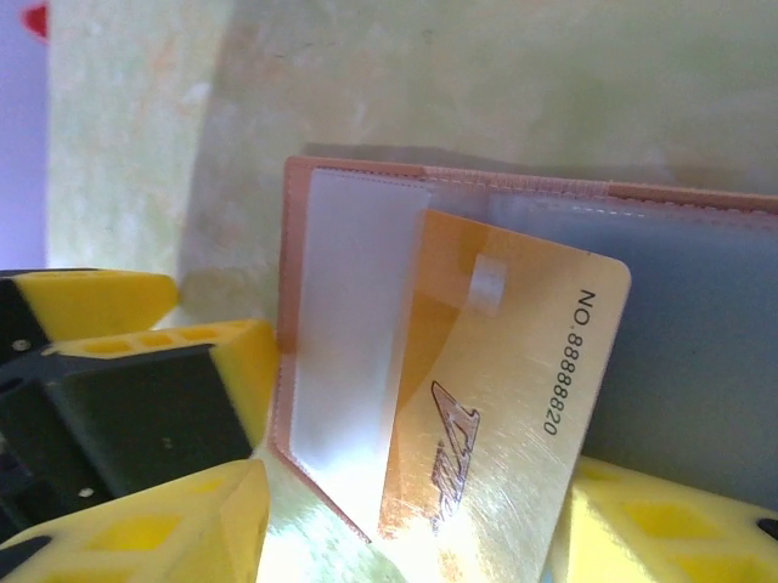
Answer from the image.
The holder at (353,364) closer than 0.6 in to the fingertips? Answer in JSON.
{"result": false}
